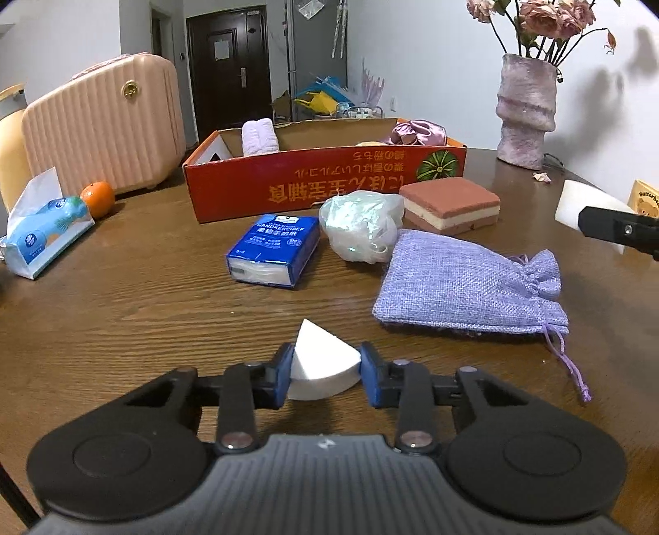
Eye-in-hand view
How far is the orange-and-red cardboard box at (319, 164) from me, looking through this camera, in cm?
Roughly 30.8 cm

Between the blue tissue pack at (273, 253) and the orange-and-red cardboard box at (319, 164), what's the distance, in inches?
Roughly 5.3 in

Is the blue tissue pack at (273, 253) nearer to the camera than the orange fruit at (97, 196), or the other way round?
The blue tissue pack

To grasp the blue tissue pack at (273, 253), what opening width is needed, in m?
Roughly 0.061 m

